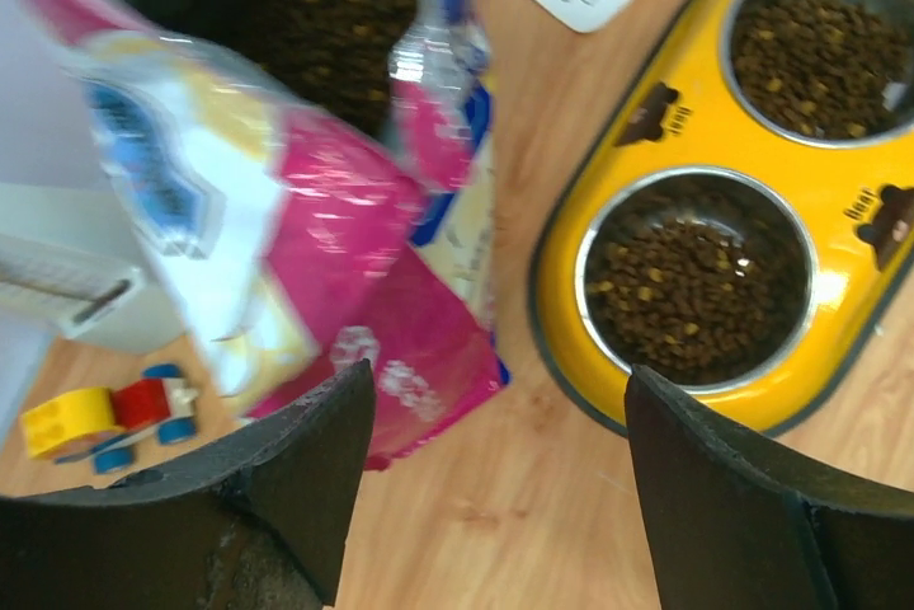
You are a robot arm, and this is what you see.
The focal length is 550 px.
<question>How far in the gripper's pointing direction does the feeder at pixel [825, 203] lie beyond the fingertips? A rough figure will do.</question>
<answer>0.17m ahead.</answer>
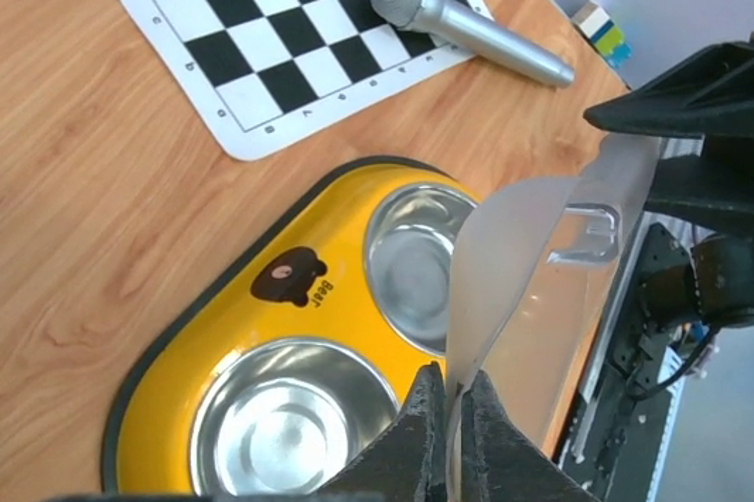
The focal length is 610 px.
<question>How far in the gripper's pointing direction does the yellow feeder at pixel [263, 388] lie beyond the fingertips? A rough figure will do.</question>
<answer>0.13m ahead.</answer>
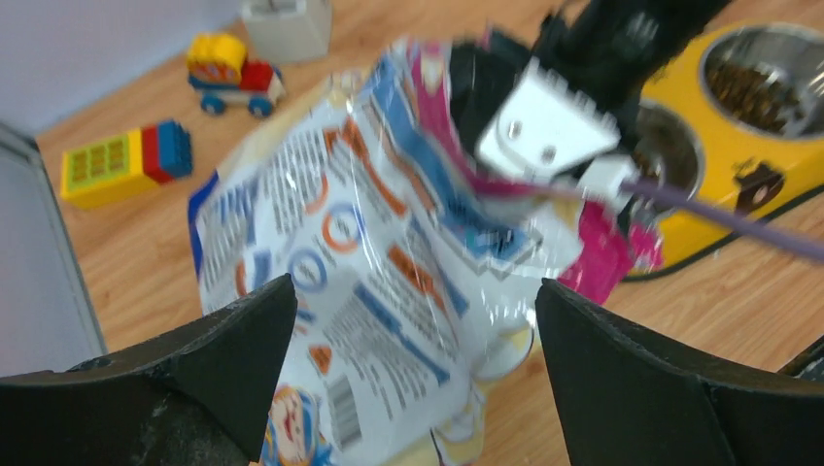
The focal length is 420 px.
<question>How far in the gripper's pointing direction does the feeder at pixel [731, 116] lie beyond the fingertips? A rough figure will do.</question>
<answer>0.28m ahead.</answer>
